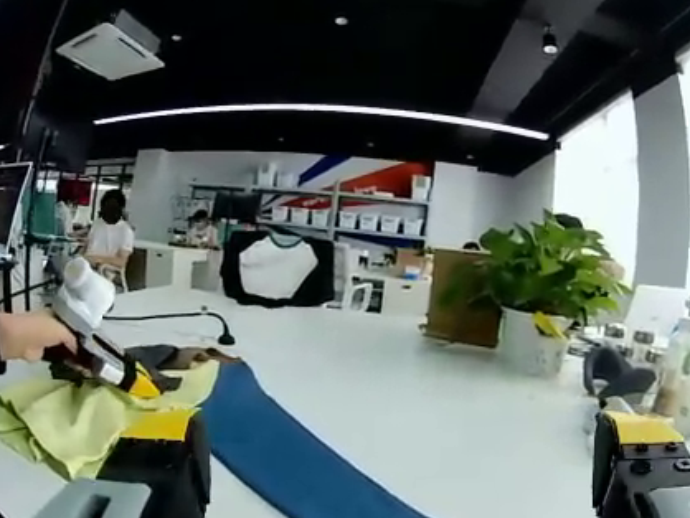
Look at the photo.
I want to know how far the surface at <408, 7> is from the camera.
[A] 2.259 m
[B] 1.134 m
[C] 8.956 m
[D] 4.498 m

[A]

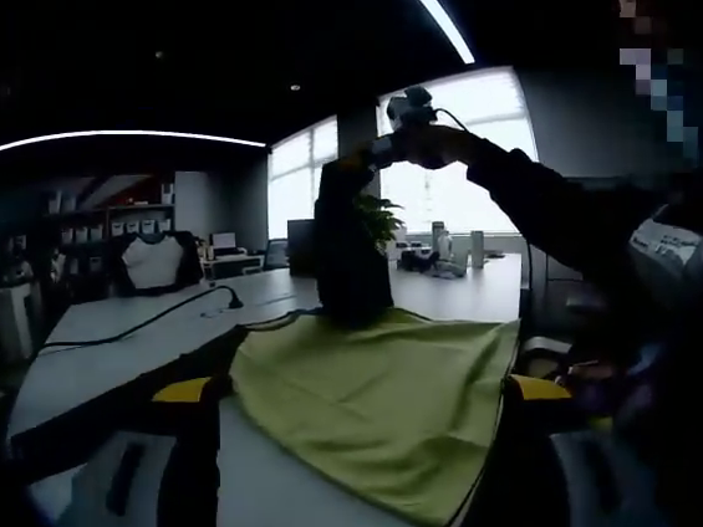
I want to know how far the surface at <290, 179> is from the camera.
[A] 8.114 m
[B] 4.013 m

[B]

